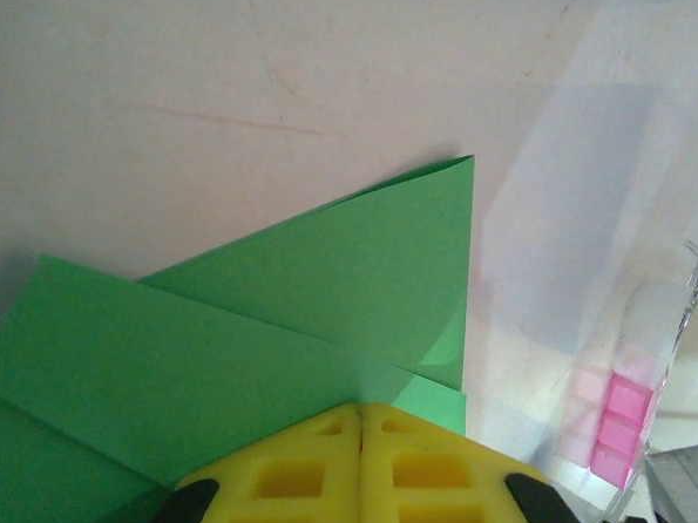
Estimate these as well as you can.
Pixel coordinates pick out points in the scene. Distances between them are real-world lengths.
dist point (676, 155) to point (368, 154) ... 26 cm.
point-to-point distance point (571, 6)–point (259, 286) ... 11 cm.
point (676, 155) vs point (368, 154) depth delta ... 18 cm.
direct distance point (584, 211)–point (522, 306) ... 5 cm.
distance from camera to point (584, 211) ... 16 cm.
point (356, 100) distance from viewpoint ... 7 cm.
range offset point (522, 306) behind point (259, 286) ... 8 cm.
